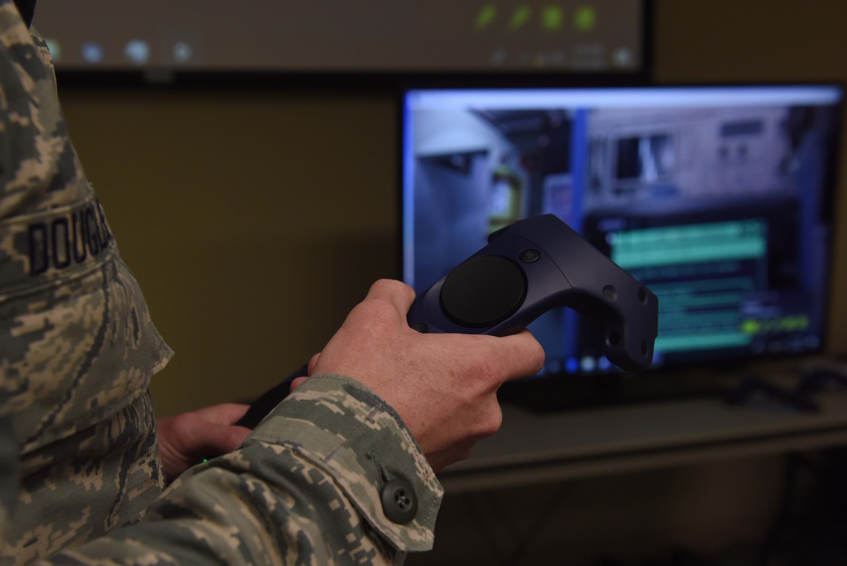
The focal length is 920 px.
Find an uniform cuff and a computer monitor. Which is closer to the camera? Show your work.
Uniform cuff: pixel (360, 455), depth ≈ 40.8 cm
Computer monitor: pixel (639, 204), depth ≈ 99.6 cm
Depths: 40.8 < 99.6
Closer to the camera: uniform cuff
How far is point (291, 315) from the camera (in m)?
1.05
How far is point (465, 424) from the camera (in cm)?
45.7
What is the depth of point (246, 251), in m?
1.02
